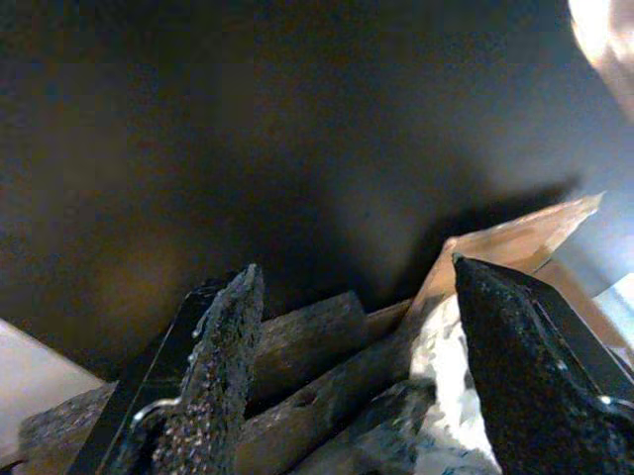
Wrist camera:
<question>Would you say the wrapping located at (444, 381) is behind the spot at pixel (183, 451), depth-wise, from the camera's view? Return a boolean.</question>
<answer>true</answer>
<question>Determine whether the spot at pixel (351, 366) is positioned farther from the camera than the spot at pixel (519, 430). Return a boolean.</question>
<answer>true</answer>
<question>If I'm looking through this camera, how far away is the spot at pixel (29, 420)?</question>
<answer>Roughly 27.1 centimeters from the viewpoint.</answer>
<question>Need depth of the spot at pixel (259, 424) from the camera.</question>
<answer>The spot at pixel (259, 424) sits about 30.0 centimeters away.</answer>
<question>How far into the scene is the spot at pixel (508, 409), counting from the camera?</question>
<answer>7.8 centimeters from the camera.</answer>
